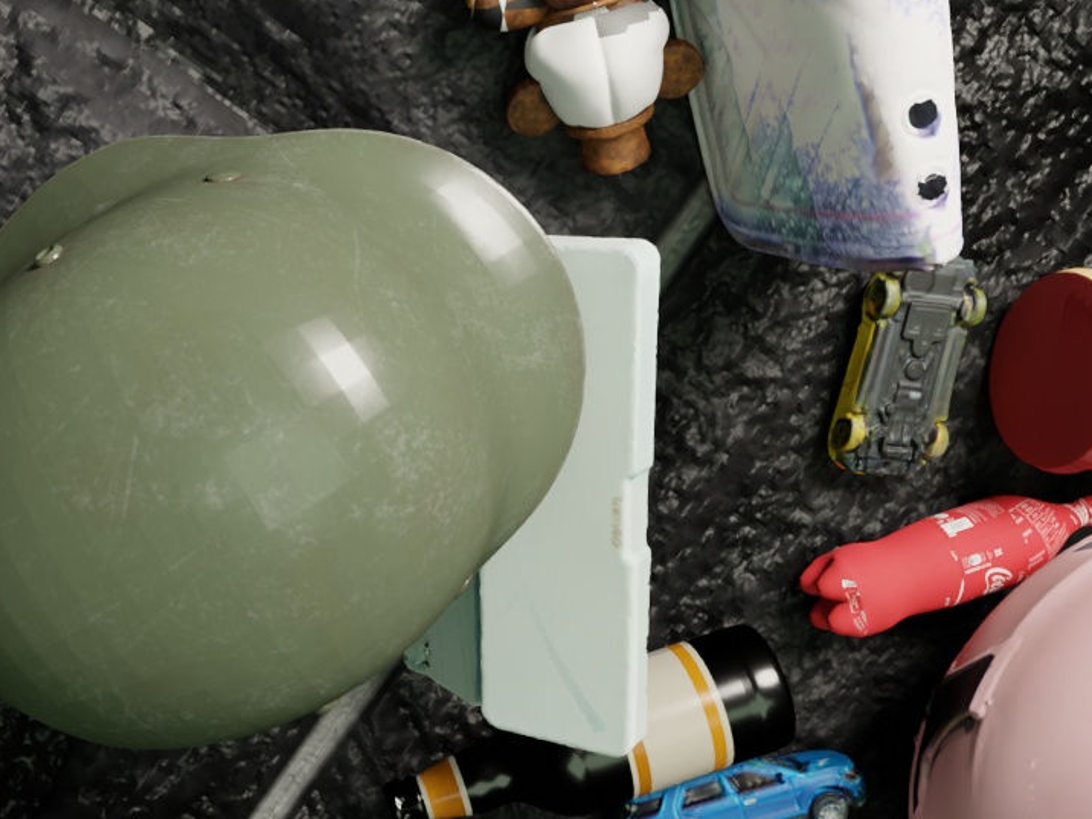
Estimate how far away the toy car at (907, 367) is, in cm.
61.2
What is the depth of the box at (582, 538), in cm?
54.5
